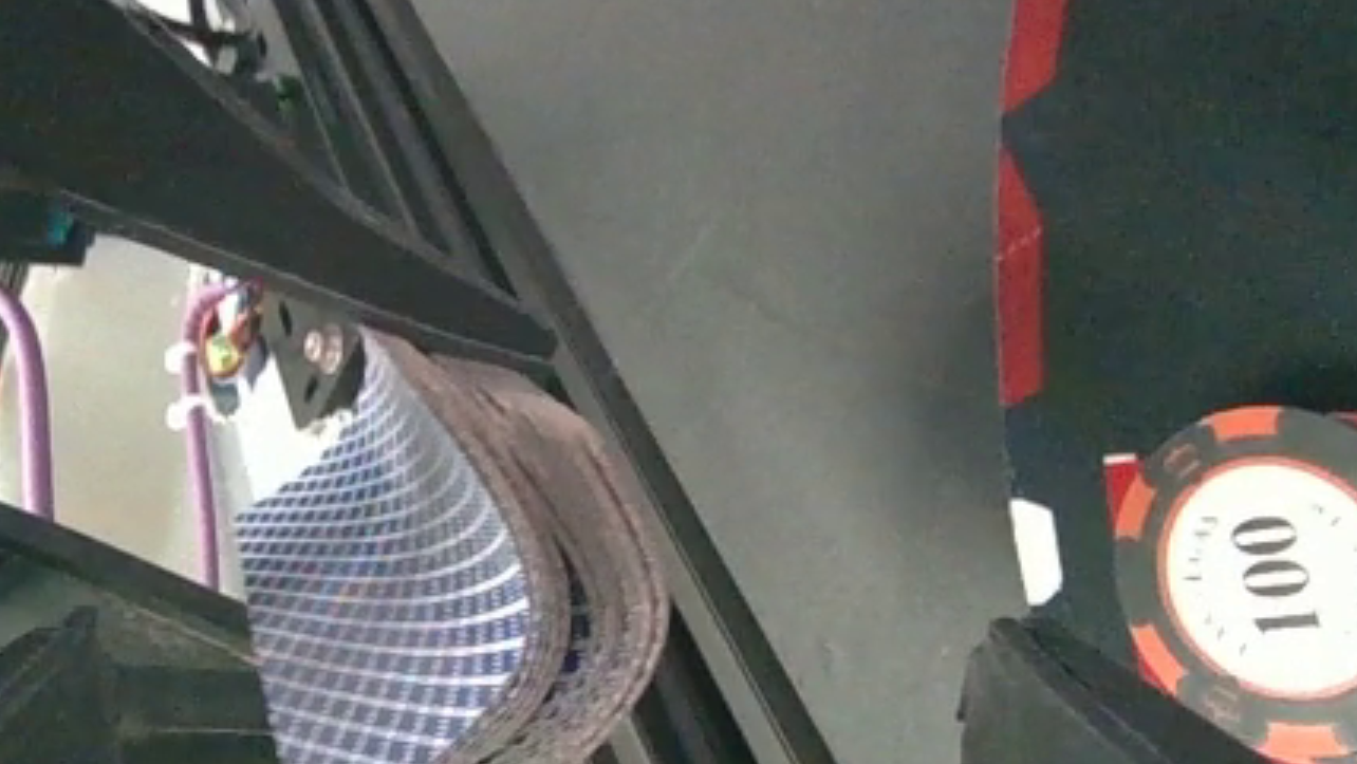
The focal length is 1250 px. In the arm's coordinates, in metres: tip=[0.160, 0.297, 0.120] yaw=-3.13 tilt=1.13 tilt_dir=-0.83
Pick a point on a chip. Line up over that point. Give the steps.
Chip: at (1295, 565)
Going straight down, the gripper lands at: (1214, 658)
Offset right in the picture: about 0.011 m
Offset up in the picture: about 0.011 m
Picture right, in the arm's axes = (cos(yaw), sin(yaw)) = (cos(-3.13), sin(-3.13)) = (-1.000, -0.012)
Picture up, in the arm's axes = (-sin(yaw), cos(yaw)) = (0.012, -1.000)
Move = offset right * picture right + offset up * picture up = 0.011 * (-1.000, -0.012) + 0.011 * (0.012, -1.000) = (-0.011, -0.011) m
Target = tip + move = (0.160, 0.297) + (-0.011, -0.011) = (0.149, 0.286) m
Distance to move = sqrt((-0.011)^2 + (-0.011)^2) = 0.016 m
Lined up before the move (within 0.02 m)? 0.016 < 0.02, so yes
